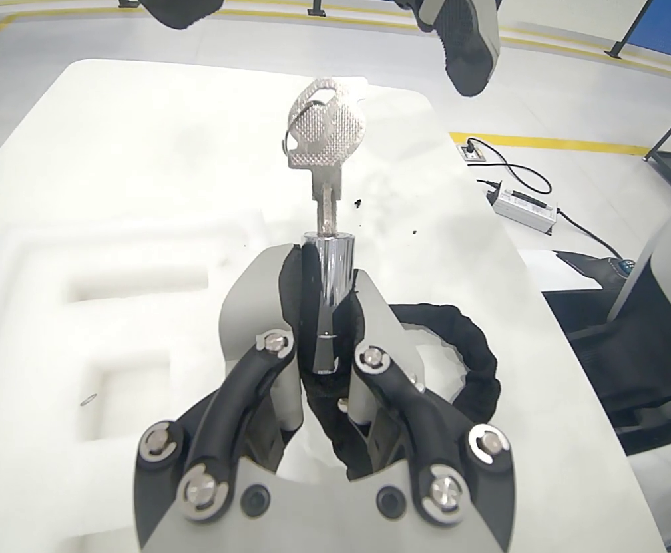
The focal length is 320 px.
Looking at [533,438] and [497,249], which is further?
[497,249]

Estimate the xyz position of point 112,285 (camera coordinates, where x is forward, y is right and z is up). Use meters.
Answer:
(0.235, -0.171, -0.007)

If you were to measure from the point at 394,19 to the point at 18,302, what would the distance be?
330.2 centimetres

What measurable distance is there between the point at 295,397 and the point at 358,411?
0.061ft

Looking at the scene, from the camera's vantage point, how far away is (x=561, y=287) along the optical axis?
66.6 cm

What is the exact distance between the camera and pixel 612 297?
2.173ft

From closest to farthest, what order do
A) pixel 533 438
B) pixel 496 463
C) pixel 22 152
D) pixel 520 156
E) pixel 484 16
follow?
1. pixel 496 463
2. pixel 484 16
3. pixel 533 438
4. pixel 22 152
5. pixel 520 156

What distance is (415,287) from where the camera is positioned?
0.320 meters

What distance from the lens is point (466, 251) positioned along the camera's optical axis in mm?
363

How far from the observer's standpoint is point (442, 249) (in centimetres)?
35.9

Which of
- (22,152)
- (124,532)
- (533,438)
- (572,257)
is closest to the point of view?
(124,532)

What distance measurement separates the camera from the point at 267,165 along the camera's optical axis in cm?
39.0

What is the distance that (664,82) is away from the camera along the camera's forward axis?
2971 millimetres

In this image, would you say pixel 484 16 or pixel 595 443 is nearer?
pixel 484 16

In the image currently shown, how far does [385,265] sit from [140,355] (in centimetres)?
22.9

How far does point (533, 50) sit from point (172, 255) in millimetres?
3712

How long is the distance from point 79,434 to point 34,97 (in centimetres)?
204.9

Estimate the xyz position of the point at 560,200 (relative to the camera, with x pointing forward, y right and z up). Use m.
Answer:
(1.493, 1.062, 0.359)

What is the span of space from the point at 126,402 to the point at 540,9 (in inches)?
162.44

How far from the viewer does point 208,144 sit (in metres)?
0.393

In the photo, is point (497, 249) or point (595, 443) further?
point (497, 249)

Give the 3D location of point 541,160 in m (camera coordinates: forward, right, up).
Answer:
(1.684, 1.100, 0.621)

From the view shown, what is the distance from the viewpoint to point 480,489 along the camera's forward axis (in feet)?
0.202
